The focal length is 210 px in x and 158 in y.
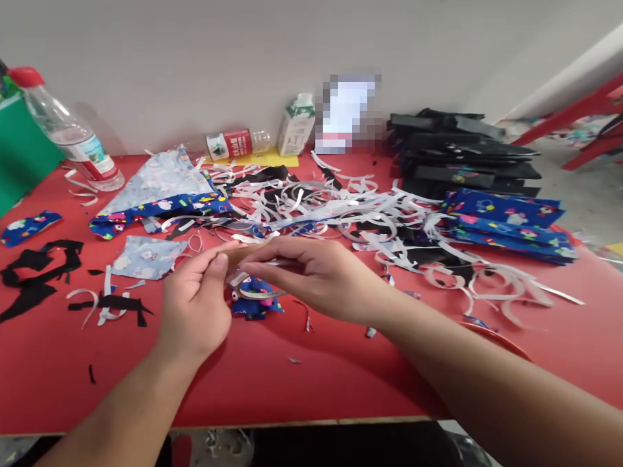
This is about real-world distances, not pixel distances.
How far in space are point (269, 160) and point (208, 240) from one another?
0.953ft

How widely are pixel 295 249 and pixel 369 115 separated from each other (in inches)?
18.02

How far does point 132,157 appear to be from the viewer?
41.0cm

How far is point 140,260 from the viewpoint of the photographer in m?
0.240

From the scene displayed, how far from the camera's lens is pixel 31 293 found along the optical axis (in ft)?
0.536

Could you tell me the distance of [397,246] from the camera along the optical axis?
0.380 meters

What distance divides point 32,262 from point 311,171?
535 mm

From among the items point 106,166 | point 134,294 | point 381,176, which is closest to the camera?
point 134,294

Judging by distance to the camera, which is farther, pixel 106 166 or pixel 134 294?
pixel 106 166

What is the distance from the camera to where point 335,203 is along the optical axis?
1.288ft

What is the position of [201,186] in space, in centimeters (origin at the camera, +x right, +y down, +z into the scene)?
(-18.5, -11.3, 34.4)

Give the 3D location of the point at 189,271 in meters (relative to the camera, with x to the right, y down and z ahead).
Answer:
(-0.103, 0.046, 0.169)

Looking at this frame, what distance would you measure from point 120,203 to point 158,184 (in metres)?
0.077

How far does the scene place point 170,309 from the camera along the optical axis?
0.473 ft

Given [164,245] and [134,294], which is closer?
[134,294]

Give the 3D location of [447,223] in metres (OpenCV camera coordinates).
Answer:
(0.190, -0.021, 0.440)

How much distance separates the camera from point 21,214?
8.20 inches

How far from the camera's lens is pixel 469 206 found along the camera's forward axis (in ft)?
1.452

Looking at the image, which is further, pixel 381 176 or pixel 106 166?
pixel 381 176

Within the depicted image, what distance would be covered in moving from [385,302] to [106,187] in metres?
0.475

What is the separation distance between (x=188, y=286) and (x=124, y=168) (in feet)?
1.585

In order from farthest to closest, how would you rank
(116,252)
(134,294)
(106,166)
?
(106,166) > (116,252) > (134,294)

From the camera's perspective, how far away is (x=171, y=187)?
31.3 cm
